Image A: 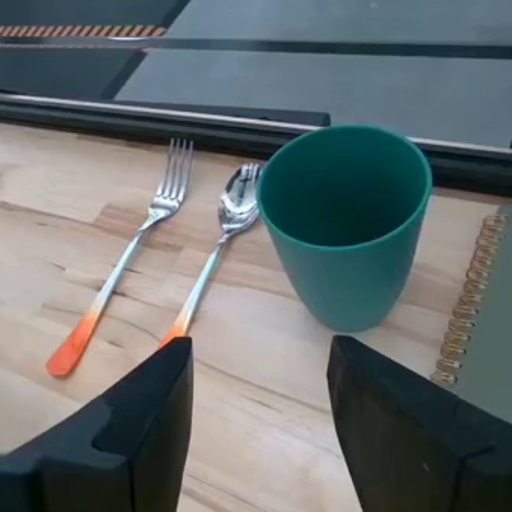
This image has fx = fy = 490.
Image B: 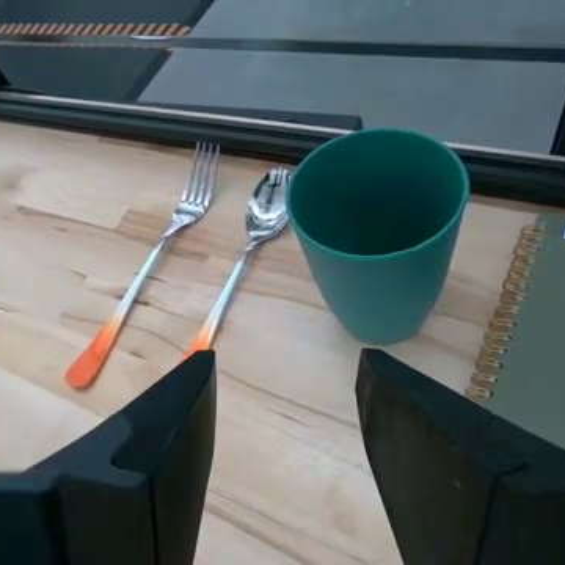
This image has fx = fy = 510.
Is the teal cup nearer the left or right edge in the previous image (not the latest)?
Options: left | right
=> right
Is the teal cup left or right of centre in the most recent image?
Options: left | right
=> right
